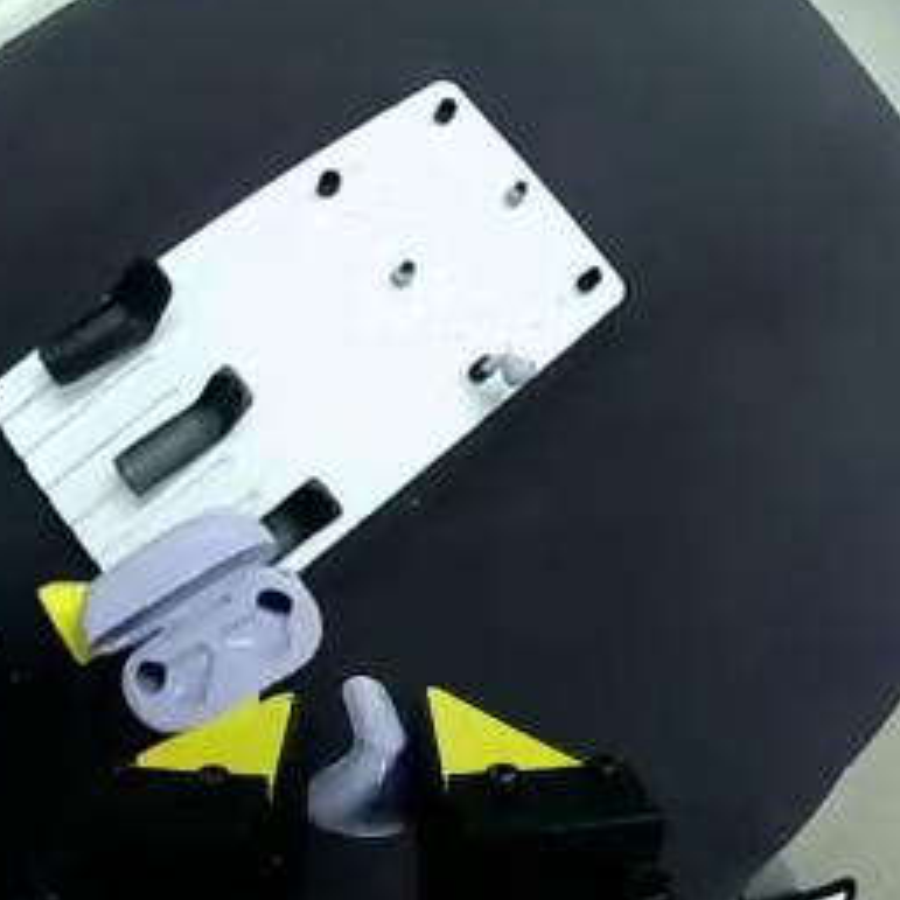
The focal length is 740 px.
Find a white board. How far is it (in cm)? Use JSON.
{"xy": [351, 351], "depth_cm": 35.1}
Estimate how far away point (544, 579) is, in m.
0.357
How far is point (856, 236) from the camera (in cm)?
43.4
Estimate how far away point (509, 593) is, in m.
0.352
